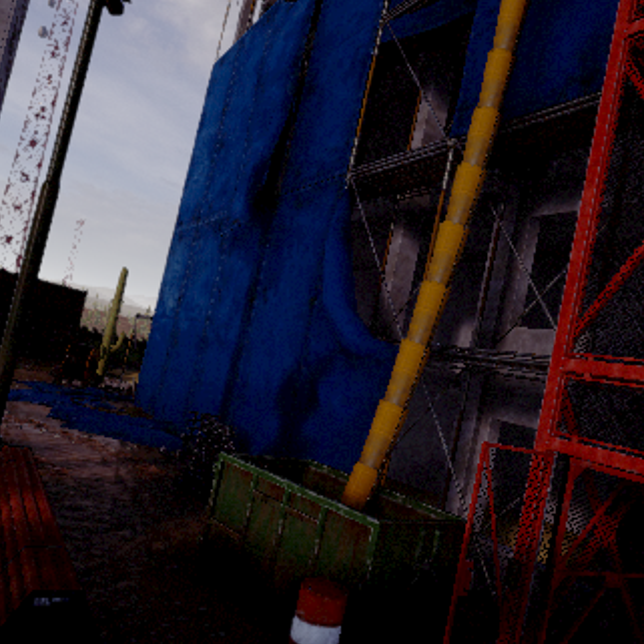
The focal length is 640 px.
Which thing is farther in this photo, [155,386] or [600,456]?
[155,386]

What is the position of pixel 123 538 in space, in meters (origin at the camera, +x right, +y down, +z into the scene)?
(-3.16, 3.50, 10.52)

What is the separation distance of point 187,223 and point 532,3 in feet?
63.9

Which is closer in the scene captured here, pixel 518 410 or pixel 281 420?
pixel 518 410

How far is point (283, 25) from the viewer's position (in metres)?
21.6

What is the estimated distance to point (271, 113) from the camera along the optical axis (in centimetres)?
2064

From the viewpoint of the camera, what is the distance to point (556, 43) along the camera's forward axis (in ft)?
32.9

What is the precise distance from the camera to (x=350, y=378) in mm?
12986

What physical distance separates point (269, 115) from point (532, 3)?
1133cm

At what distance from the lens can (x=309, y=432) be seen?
1404cm

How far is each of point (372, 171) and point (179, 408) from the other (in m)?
12.3

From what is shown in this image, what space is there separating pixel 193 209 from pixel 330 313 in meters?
15.9

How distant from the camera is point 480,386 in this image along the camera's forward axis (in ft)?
40.4

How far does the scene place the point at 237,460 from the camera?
9785 millimetres

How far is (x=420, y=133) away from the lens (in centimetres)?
1639

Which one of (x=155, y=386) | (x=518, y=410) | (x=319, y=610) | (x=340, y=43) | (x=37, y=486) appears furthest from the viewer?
(x=155, y=386)

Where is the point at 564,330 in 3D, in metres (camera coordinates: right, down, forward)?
(2.79, 0.10, 7.16)

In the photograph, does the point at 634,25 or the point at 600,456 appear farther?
the point at 634,25

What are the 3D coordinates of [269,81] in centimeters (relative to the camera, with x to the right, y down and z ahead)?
(-165, -790, 2144)

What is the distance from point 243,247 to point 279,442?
7709 millimetres

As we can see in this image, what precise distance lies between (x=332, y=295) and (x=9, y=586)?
8286 millimetres

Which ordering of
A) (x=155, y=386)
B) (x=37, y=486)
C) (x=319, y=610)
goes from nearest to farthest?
(x=319, y=610) < (x=37, y=486) < (x=155, y=386)

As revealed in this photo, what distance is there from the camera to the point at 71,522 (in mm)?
10775
